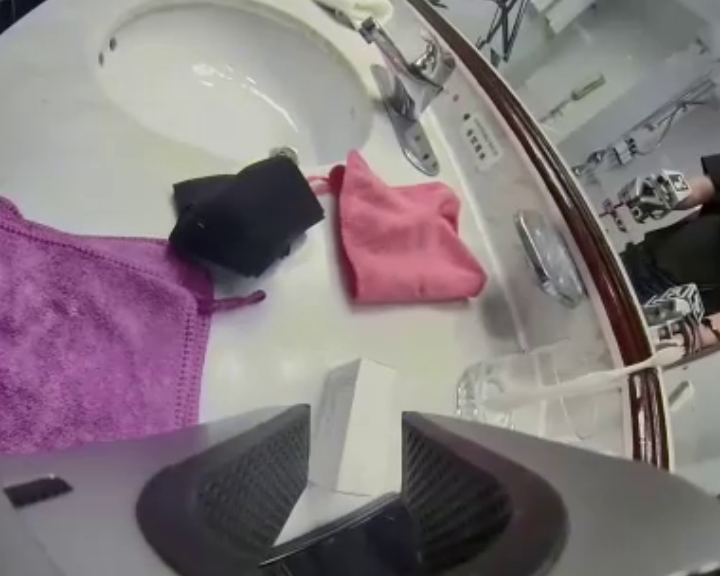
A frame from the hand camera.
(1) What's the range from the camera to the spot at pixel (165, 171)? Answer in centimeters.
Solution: 16.1
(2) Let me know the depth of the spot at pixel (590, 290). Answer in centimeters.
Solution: 25.1
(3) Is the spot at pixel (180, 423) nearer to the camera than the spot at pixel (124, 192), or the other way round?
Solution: spot at pixel (180, 423)
